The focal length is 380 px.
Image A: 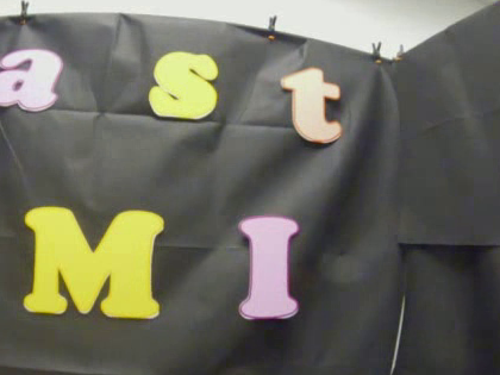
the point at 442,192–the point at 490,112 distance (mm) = 297
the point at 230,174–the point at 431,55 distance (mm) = 778
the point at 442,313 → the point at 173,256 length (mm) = 728
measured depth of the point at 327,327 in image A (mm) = 986
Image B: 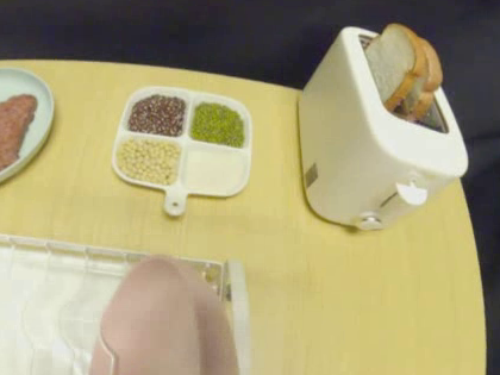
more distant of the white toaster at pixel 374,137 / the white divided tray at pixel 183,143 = white divided tray
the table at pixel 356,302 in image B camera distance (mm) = 423
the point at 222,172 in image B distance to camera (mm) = 459
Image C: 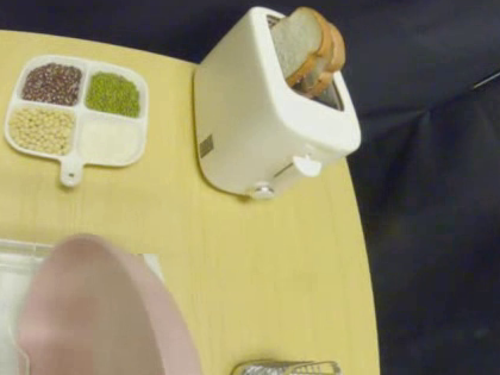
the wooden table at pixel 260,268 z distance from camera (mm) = 468
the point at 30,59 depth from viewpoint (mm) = 432
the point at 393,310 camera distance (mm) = 903
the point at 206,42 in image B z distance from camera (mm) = 572
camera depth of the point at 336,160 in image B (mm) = 403
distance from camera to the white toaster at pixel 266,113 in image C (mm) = 373
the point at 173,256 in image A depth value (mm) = 911
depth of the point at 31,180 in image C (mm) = 362
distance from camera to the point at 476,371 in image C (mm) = 670
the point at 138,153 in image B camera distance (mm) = 447
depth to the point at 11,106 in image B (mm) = 428
